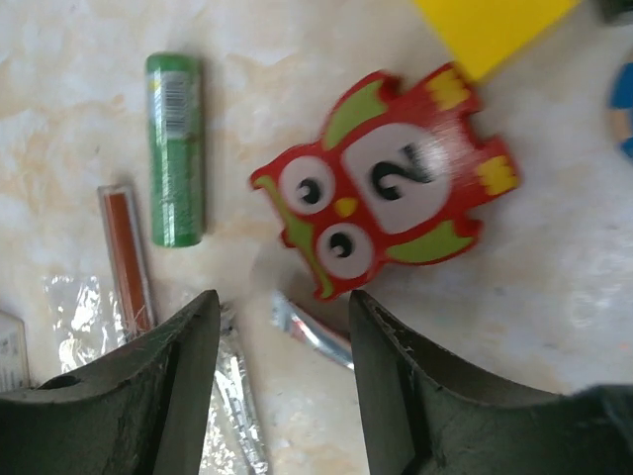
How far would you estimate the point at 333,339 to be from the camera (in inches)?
5.98

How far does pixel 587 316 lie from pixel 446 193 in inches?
2.25

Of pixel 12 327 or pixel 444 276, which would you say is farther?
pixel 12 327

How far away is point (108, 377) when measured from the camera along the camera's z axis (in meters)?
0.07

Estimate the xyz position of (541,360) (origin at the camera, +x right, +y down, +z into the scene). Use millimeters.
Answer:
(69, 38, 134)

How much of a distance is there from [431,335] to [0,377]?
241 millimetres

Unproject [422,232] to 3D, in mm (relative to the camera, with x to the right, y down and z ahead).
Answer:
(29, -1, 121)

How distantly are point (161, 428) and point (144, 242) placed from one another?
122 mm

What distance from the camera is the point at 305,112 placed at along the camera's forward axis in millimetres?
144

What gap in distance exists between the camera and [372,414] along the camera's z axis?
110 millimetres

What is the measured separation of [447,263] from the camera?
13.8cm

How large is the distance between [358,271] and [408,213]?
2.4 cm

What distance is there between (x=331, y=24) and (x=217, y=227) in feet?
0.28

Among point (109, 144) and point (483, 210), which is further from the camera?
point (109, 144)

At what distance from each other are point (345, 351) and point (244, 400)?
6.3 cm

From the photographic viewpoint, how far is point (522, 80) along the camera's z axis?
0.389 feet

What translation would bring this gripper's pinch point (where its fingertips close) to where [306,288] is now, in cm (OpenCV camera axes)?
(0.7, -0.2, 1.2)

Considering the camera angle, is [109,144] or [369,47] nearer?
[369,47]

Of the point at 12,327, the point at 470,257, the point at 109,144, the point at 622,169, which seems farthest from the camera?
the point at 12,327

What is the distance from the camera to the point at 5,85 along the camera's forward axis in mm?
197

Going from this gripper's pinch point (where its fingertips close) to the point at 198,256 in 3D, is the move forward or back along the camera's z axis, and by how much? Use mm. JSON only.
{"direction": "forward", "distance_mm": 28}

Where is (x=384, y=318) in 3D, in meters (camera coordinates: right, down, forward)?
(0.018, 0.022, 0.116)

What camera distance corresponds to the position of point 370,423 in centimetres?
11.2

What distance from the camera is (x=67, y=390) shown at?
0.07m

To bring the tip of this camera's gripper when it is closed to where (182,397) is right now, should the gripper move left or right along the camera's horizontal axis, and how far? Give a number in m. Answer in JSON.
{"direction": "left", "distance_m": 0.019}

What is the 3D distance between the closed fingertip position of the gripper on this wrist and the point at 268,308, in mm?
22

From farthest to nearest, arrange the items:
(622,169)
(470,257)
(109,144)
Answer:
(109,144) → (470,257) → (622,169)
